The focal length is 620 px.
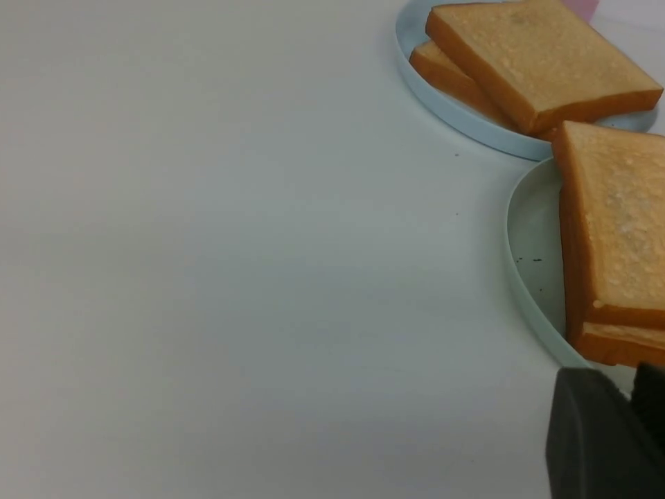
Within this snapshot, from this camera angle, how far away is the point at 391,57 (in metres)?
0.418

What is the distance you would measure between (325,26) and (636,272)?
0.885 ft

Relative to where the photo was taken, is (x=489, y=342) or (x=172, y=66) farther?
(x=172, y=66)

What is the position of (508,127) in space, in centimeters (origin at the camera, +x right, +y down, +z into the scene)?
(10.5, -7.3, 36.8)

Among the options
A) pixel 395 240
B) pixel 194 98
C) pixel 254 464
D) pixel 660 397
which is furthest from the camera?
pixel 194 98

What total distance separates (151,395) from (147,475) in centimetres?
2.9

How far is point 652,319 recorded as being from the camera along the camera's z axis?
24.8cm

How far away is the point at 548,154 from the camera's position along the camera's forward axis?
353 mm

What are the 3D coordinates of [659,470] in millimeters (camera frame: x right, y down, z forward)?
(46, 31, 85)

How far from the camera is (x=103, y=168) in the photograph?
0.296m

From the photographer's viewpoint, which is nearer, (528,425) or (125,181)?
(528,425)

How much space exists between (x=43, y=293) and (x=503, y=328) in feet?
0.615

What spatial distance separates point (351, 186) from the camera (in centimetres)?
32.0

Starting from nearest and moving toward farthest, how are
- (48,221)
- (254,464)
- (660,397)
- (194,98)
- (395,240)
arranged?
1. (660,397)
2. (254,464)
3. (48,221)
4. (395,240)
5. (194,98)

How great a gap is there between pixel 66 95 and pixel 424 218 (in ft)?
0.625

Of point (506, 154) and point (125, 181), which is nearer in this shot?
point (125, 181)

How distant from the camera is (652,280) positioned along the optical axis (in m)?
0.253

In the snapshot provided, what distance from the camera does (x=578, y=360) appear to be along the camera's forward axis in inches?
9.83

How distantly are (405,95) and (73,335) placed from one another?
24.3 cm

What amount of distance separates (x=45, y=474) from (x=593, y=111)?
33.1 cm

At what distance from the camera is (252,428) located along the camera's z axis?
22.2 cm

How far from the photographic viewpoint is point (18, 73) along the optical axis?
332 mm

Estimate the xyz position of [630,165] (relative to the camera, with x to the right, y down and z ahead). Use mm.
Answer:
(144, -41, 296)
